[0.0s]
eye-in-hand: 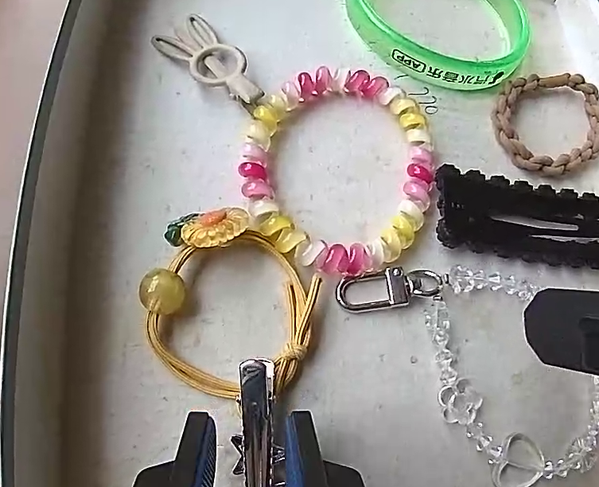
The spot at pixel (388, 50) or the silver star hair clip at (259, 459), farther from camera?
spot at pixel (388, 50)

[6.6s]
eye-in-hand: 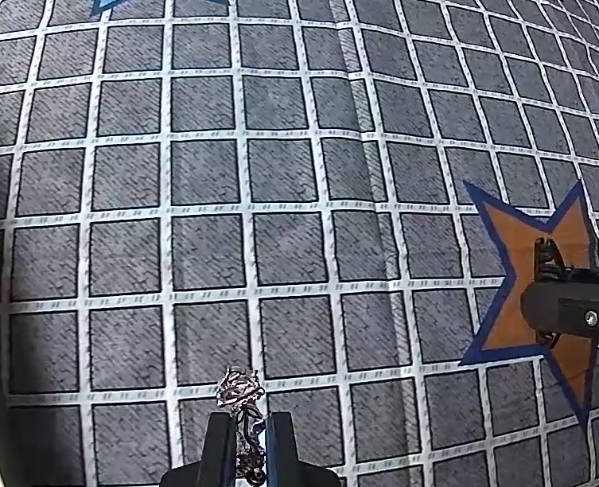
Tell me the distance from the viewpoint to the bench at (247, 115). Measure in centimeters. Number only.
25.9

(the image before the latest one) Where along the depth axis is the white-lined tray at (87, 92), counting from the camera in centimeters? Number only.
15.2

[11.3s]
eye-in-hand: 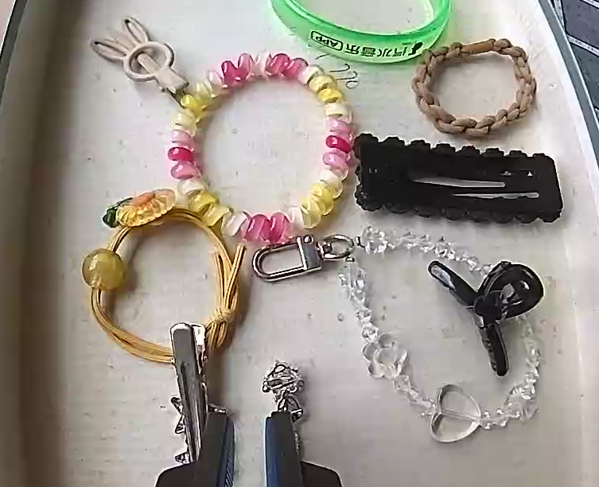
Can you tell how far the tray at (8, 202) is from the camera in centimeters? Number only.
14.3

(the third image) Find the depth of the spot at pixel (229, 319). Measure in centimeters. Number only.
14.9

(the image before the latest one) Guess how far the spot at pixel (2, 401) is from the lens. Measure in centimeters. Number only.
18.0

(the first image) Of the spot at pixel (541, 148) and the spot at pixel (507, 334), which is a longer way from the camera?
spot at pixel (541, 148)

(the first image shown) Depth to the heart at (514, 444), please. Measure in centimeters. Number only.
14.0

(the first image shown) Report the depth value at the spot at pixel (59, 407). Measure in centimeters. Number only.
12.8

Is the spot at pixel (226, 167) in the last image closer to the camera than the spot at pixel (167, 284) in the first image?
No

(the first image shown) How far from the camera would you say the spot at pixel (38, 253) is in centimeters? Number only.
12.2

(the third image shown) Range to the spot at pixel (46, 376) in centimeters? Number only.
14.3

